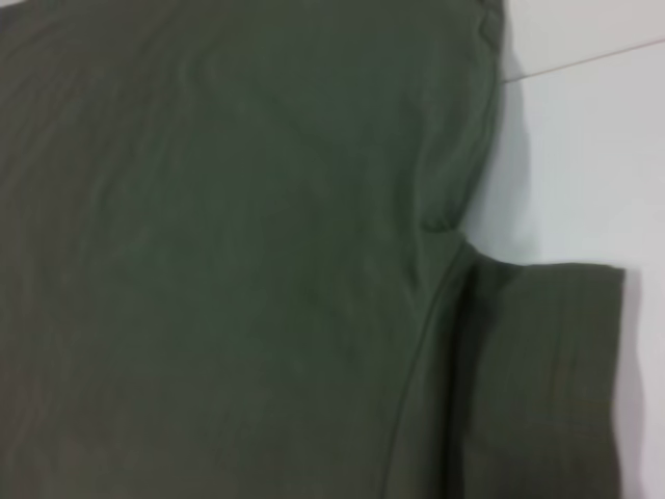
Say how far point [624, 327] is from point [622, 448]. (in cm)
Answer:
approx. 4.1 cm
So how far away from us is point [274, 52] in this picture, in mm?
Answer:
approx. 409 mm
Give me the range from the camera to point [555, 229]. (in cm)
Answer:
approx. 25.1 cm
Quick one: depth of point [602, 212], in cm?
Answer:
approx. 24.6 cm
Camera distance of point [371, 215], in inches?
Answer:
approx. 11.7 in
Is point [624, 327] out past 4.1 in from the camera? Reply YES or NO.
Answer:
YES
